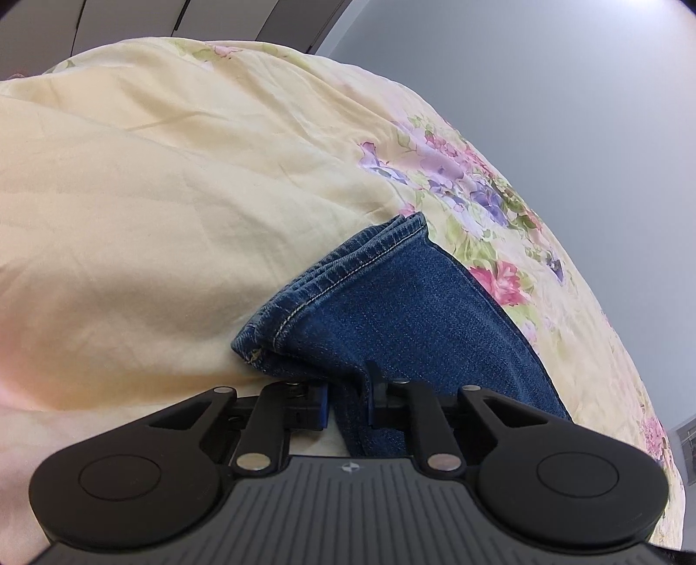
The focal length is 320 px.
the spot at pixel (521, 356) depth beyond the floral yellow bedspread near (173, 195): 86mm
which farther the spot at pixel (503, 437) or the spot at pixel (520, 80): the spot at pixel (520, 80)
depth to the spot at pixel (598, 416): 299mm
